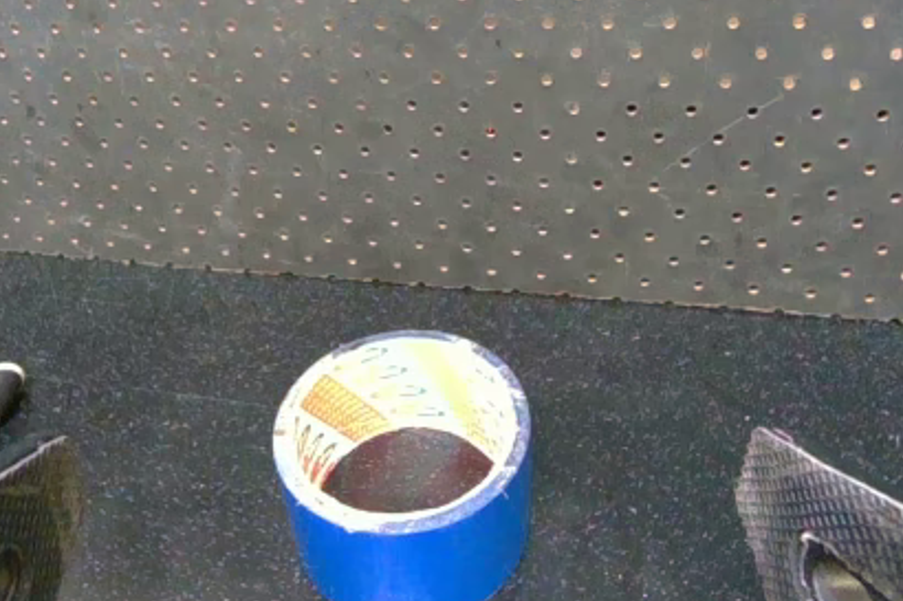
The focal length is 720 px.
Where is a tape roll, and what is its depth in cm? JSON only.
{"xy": [401, 414], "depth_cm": 29.9}
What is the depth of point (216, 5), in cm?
35.3
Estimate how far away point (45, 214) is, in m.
0.440
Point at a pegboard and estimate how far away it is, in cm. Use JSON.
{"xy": [690, 64], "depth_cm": 31.2}
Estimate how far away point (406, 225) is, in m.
0.383
